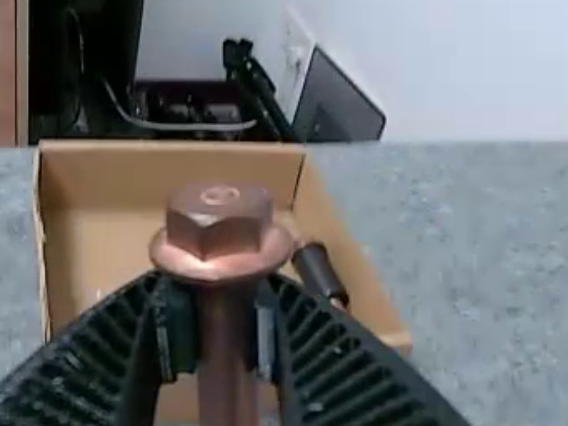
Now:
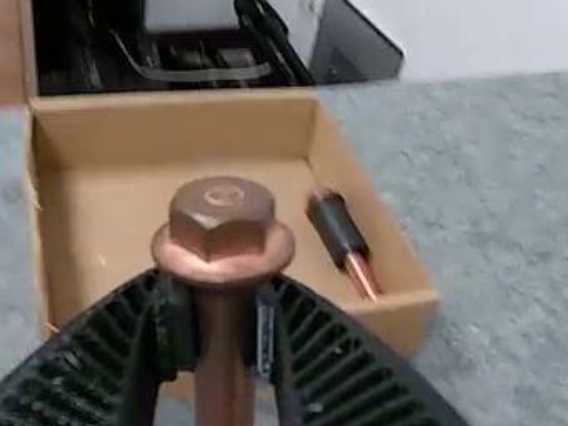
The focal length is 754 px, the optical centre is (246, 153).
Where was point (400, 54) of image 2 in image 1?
[382, 117]
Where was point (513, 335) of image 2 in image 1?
[480, 383]
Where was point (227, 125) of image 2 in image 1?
[223, 174]
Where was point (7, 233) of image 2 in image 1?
[11, 265]
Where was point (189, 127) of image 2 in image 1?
[188, 174]
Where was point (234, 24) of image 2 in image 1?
[221, 78]
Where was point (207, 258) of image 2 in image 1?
moved
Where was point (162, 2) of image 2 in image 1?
[153, 54]
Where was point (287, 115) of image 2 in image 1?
[279, 168]
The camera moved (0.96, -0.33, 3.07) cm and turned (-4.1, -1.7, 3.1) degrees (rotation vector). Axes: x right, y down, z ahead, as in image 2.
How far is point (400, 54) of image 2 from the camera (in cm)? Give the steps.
In image 1: (382, 117)
Lens distortion: small
Corrected for the turn = (382, 117) rotated by (4.1, 1.7, -3.1) degrees = (403, 54)
Parallax in x = 403 − 400 = 3 px, too small to triangulate
Depth by eye ≈ 123.9 cm
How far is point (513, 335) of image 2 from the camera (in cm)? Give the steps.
In image 1: (480, 383)
Lens distortion: small
Corrected for the turn = (480, 383) rotated by (4.1, 1.7, -3.1) degrees = (511, 314)
Parallax in y = 314 − 335 = -21 px
Pixels from centre = 314 − 153 = 161 px
Depth = (focal length × move down − pixels from centre × move ahead) / parallax = (754 × (-0.33) − 161 × 3.07) / (-21) = (-248.82 − 494.27) / (-21) = -743.09 / (-21) = 35.4 cm
